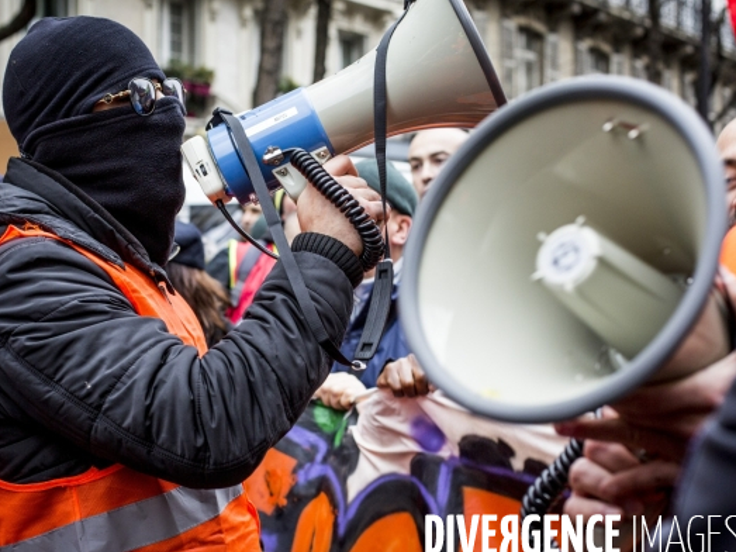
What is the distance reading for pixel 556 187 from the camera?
1.01 m

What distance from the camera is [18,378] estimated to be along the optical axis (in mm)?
1371

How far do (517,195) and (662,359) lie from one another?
0.33 metres

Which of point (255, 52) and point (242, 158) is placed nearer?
point (242, 158)

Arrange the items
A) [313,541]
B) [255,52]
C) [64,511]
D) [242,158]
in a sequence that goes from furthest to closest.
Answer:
1. [255,52]
2. [313,541]
3. [242,158]
4. [64,511]

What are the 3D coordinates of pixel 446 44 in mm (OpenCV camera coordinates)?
(154, -451, 1676)

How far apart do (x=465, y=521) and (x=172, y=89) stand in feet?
3.89

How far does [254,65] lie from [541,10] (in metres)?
9.51

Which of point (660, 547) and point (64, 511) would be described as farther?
point (64, 511)

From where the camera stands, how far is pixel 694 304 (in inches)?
29.5

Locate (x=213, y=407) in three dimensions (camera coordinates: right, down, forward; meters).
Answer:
(-0.25, 0.21, 1.36)

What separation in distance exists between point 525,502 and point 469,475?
31.6 inches

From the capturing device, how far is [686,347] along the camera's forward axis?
0.84 m

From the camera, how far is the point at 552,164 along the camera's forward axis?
3.26ft

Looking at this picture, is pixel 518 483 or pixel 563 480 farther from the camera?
pixel 518 483

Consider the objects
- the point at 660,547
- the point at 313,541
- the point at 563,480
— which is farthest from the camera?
the point at 313,541

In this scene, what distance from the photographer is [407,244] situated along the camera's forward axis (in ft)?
3.25

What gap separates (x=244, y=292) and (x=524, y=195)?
3.59 metres

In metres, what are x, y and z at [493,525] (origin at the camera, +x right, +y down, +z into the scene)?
(0.29, 0.57, 1.96)

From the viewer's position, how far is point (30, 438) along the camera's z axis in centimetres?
145

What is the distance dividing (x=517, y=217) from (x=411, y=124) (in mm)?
821

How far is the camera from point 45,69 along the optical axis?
1.69 meters

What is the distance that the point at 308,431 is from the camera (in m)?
2.63
